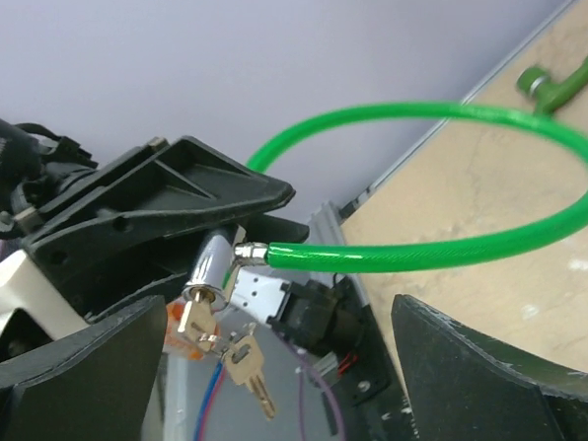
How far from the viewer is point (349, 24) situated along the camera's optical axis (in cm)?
65.2

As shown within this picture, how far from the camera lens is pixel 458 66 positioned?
72.0 centimetres

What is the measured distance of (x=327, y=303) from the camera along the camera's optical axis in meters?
0.557

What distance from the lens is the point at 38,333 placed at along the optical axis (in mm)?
211

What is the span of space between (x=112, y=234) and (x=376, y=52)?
59.7 centimetres

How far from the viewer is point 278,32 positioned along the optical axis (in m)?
0.642

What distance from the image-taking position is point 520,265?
0.501 m

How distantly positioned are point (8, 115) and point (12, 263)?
572 millimetres

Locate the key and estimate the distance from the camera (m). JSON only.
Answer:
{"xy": [196, 320], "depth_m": 0.168}

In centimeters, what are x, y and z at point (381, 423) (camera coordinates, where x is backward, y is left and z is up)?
(-53.6, -11.0, -25.7)

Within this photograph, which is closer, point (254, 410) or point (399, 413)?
point (399, 413)

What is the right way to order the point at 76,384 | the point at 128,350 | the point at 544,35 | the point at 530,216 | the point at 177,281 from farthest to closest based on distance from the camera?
the point at 544,35
the point at 530,216
the point at 177,281
the point at 128,350
the point at 76,384

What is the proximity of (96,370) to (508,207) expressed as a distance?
0.557m

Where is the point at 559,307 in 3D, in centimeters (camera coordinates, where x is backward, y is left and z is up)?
(-44.8, -27.7, -9.1)

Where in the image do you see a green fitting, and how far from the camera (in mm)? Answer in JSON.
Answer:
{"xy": [563, 92], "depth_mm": 540}

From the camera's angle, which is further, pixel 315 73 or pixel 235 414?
pixel 235 414

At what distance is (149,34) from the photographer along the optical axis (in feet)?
2.016

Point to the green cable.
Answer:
[448, 251]

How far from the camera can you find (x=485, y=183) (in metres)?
0.591

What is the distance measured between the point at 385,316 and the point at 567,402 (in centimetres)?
58.0
